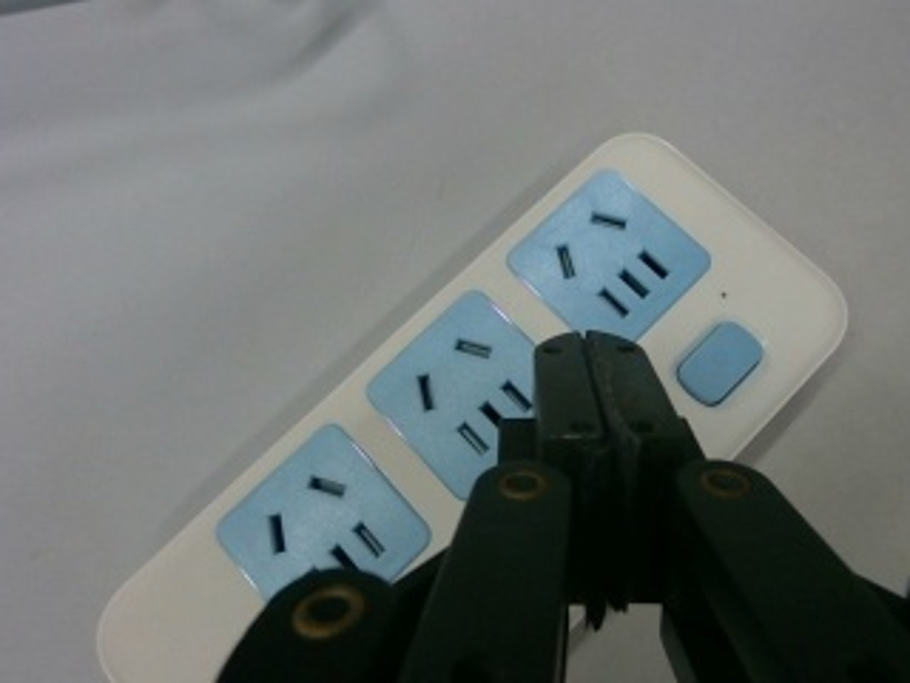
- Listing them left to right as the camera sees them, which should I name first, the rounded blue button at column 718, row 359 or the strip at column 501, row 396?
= the strip
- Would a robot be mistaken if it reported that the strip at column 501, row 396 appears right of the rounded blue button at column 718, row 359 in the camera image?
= yes
